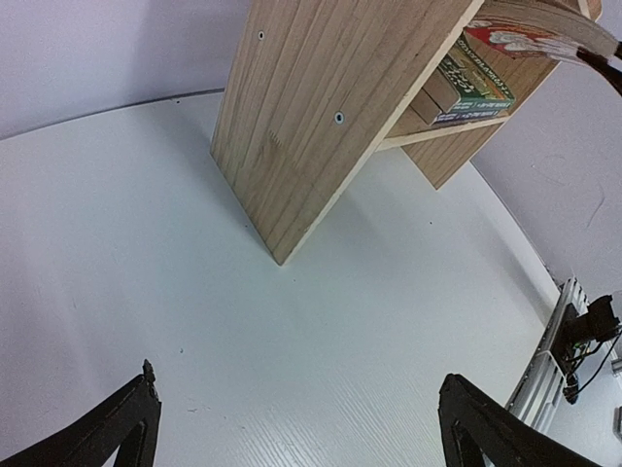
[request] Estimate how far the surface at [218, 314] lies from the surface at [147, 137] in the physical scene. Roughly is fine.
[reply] About 28cm
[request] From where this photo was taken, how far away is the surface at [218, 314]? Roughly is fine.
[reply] About 34cm
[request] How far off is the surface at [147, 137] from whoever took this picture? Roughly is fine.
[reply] About 43cm
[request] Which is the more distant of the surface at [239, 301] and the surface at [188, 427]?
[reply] The surface at [239, 301]
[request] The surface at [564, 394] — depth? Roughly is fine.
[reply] About 45cm
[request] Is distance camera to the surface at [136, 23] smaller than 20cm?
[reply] Nope
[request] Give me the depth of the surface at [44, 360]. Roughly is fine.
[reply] About 24cm
